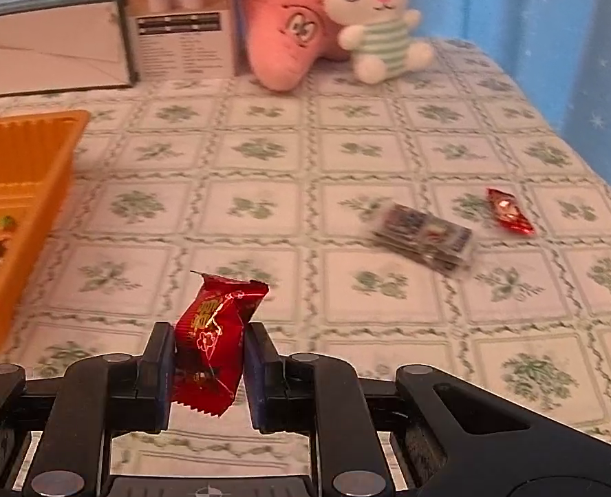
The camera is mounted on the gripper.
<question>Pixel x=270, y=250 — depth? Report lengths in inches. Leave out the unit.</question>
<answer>15.6</answer>
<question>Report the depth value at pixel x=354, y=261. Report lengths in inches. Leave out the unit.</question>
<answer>15.2</answer>
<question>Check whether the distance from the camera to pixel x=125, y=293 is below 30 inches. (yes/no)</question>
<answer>Yes</answer>
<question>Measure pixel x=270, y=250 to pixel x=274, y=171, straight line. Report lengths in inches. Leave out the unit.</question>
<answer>4.1</answer>
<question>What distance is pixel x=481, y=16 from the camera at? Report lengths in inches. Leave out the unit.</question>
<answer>31.2</answer>
